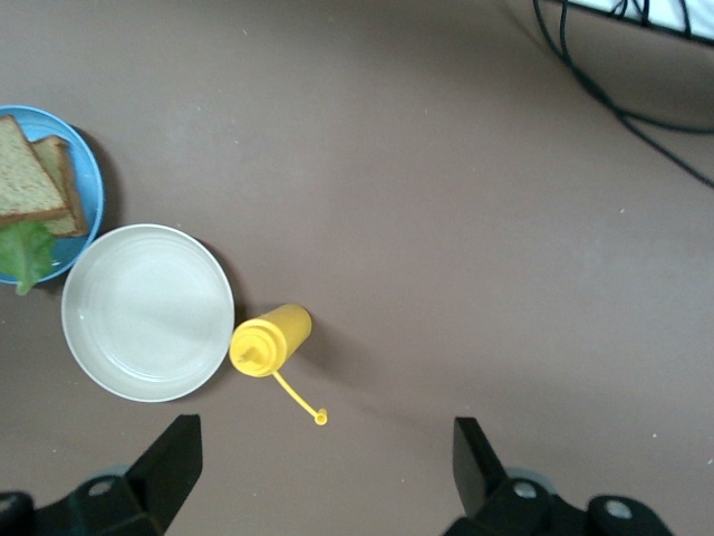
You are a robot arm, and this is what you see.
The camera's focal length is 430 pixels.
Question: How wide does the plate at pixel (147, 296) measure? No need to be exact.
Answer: 20 cm

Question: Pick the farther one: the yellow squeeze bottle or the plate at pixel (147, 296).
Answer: the plate

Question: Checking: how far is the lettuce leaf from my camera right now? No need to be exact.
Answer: 47 cm

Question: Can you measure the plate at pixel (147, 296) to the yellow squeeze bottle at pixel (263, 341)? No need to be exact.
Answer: 22 cm

